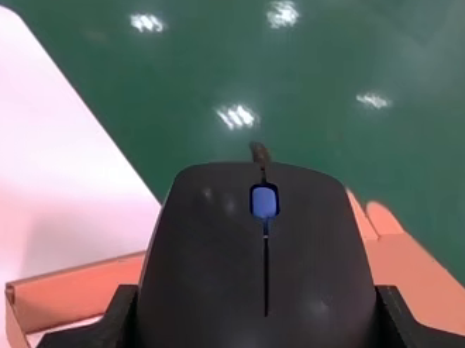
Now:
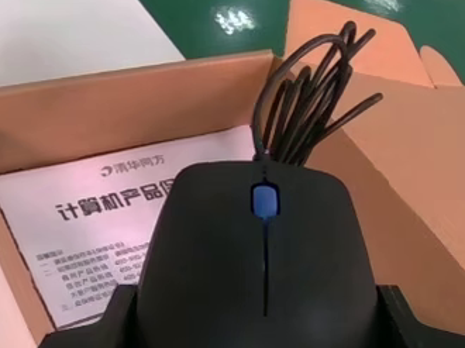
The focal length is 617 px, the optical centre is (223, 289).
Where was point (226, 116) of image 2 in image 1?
hidden
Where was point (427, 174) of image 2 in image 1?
hidden
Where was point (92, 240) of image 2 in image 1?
out of view
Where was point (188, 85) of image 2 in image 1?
hidden
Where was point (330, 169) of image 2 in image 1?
hidden
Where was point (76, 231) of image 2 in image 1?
out of view
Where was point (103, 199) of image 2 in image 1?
hidden
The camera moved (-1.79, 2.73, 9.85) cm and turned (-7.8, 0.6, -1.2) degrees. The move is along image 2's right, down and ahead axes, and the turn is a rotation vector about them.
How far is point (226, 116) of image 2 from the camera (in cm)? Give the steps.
Same point in image 1: hidden, so can't triangulate
Depth by eye ≈ 35.1 cm
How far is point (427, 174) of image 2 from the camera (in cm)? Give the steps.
Same point in image 1: hidden, so can't triangulate
Depth by eye ≈ 32.1 cm
